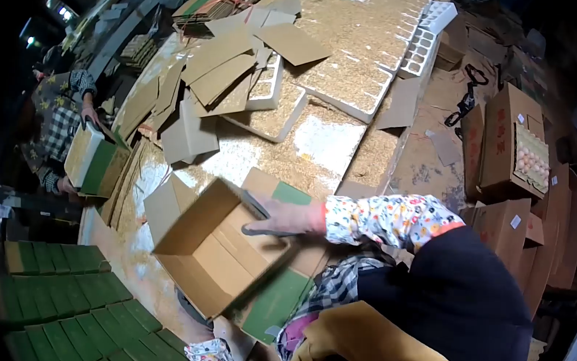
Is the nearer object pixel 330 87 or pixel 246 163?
pixel 330 87

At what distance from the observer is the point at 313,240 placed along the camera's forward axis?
0.519 metres

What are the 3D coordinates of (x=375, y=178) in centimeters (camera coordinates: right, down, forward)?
(30.5, -0.9, 74.9)

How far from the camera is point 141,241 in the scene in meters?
0.724

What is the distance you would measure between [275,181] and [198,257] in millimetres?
295

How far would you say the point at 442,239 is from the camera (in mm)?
214

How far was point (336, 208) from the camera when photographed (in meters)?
0.341

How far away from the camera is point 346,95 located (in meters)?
0.613

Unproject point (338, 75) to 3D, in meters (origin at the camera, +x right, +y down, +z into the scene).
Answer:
(0.145, -0.326, 0.628)

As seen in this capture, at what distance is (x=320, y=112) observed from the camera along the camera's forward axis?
0.683 metres

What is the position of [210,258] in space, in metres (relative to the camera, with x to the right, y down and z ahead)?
(-0.213, 0.201, 0.546)

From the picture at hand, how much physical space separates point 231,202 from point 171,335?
2.023ft

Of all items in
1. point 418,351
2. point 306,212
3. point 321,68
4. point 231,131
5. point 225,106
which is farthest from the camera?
point 231,131

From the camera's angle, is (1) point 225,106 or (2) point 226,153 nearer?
(1) point 225,106

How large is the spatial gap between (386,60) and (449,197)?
1089 millimetres

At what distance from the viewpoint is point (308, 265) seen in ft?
1.733

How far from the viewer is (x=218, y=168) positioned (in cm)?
72.0

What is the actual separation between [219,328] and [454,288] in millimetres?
733

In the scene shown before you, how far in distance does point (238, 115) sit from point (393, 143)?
54.3cm

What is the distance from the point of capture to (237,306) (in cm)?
53.3

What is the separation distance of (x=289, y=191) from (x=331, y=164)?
6.47 inches

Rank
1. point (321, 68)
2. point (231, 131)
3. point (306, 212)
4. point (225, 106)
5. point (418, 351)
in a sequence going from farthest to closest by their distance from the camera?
1. point (231, 131)
2. point (321, 68)
3. point (225, 106)
4. point (306, 212)
5. point (418, 351)
